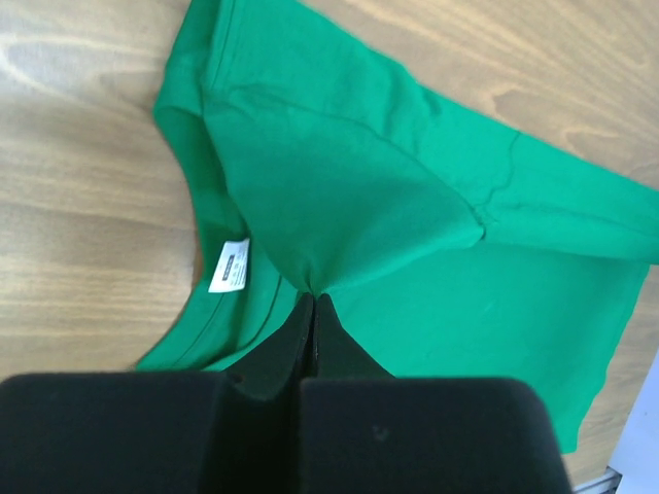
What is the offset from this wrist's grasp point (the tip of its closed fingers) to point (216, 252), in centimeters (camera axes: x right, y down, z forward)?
(-6.0, -1.6, 8.1)

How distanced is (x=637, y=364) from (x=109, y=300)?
0.761 metres

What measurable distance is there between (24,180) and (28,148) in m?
0.015

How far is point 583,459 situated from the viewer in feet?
2.119

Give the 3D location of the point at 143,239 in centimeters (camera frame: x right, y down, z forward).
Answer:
(-10.2, -0.7, 21.6)

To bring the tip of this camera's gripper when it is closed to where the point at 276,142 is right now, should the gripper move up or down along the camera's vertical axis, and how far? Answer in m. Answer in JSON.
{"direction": "up", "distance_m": 0.079}

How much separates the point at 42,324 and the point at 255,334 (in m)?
0.116

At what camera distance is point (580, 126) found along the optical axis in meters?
0.380

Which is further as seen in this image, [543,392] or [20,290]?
[543,392]

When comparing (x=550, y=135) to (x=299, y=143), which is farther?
(x=550, y=135)

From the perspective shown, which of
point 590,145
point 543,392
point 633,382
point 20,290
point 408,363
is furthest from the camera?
point 633,382

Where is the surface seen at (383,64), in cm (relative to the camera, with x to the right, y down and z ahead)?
(3.2, -11.8, 25.2)

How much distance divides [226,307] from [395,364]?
0.551ft

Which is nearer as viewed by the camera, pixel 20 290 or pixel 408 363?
pixel 20 290

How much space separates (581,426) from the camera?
0.599 m

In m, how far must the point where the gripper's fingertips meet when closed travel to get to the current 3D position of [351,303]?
0.160

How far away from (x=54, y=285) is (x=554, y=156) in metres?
0.398

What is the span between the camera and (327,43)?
9.03 inches

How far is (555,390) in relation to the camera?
510 mm

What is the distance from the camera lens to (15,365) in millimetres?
204

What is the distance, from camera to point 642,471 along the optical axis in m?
0.683

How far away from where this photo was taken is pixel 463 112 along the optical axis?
0.299m

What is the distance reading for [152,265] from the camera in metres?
0.223

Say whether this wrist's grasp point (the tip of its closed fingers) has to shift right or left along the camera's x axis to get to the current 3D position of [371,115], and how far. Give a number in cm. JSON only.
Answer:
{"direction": "right", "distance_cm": 3.1}

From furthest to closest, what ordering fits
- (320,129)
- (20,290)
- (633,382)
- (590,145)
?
1. (633,382)
2. (590,145)
3. (320,129)
4. (20,290)

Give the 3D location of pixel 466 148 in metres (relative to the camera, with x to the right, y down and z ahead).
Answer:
(0.104, -0.081, 0.312)
